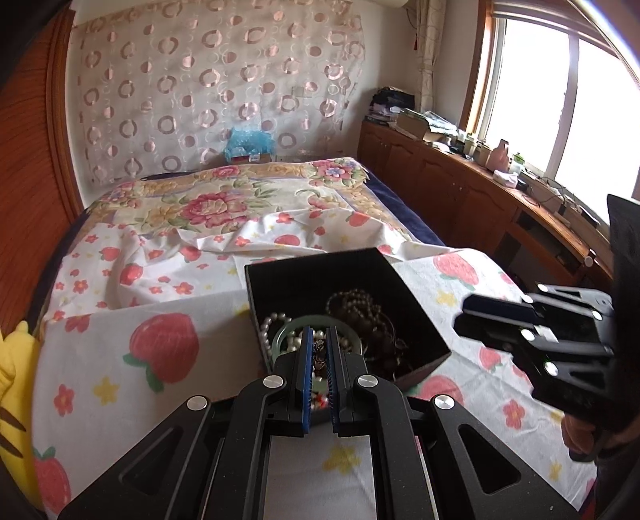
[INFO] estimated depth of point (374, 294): 0.24 m
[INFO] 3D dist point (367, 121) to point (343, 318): 2.14 m
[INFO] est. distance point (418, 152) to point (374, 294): 1.59 m
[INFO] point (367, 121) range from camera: 1.83 m
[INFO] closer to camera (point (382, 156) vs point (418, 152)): point (418, 152)
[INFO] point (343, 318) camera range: 0.22 m
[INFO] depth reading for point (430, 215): 1.50 m
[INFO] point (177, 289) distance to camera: 0.53 m
